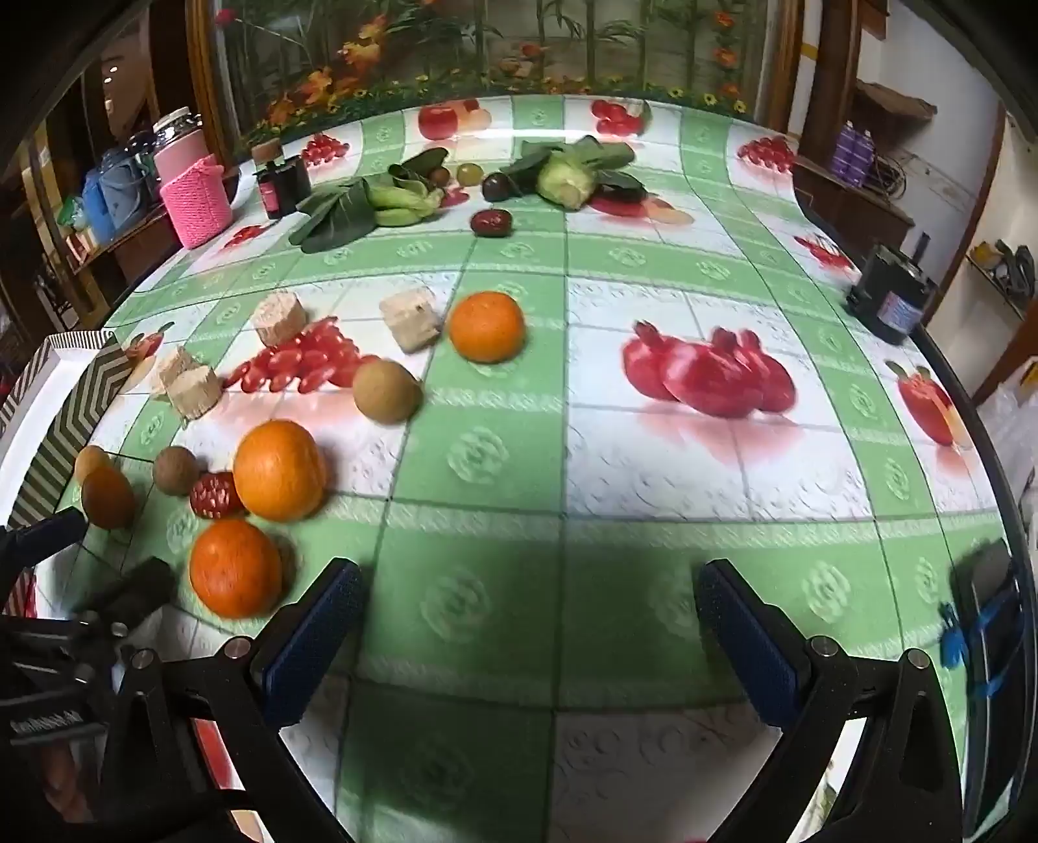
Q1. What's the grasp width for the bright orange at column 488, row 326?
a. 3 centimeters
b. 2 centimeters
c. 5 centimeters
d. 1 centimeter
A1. a

